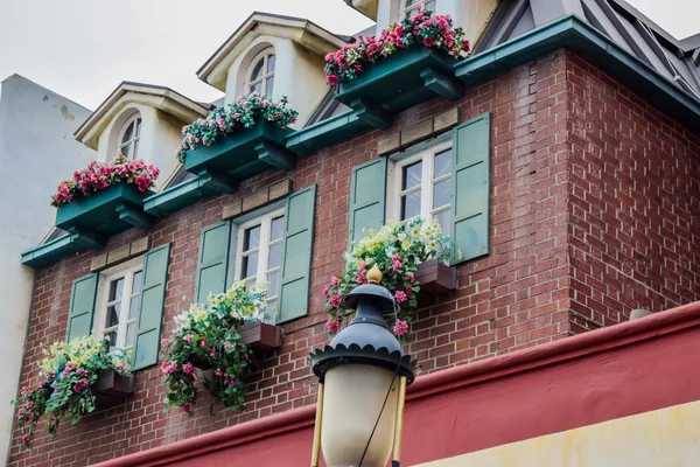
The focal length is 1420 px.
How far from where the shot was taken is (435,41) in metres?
12.7

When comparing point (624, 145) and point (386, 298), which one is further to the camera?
point (624, 145)

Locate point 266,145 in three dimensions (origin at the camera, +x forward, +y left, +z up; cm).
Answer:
(1422, 83, 88)

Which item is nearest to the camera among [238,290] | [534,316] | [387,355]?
[387,355]

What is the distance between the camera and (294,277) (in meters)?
13.8

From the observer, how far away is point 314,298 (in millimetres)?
13570

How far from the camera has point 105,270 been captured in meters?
16.3

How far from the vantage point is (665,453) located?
8.11 meters

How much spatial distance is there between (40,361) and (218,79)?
12.8 ft

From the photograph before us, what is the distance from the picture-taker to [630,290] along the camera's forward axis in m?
12.2

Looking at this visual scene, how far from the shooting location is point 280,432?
1052 centimetres

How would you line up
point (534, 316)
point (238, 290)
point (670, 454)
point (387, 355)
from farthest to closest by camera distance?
point (238, 290)
point (534, 316)
point (670, 454)
point (387, 355)

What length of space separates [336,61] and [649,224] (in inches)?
127

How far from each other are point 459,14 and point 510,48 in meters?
1.11

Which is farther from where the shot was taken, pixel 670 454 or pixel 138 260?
pixel 138 260

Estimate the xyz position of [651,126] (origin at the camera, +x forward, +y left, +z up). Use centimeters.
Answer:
(1327, -281, 100)

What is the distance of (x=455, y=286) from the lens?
12312mm

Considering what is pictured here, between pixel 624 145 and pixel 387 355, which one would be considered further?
pixel 624 145

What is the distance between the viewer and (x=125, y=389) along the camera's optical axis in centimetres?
1501

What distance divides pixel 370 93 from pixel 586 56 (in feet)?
6.73

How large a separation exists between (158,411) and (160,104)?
3802mm

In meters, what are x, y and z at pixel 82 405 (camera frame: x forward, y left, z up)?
(14.87, 2.80, -1.80)

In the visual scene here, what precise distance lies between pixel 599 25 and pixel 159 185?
5636 millimetres
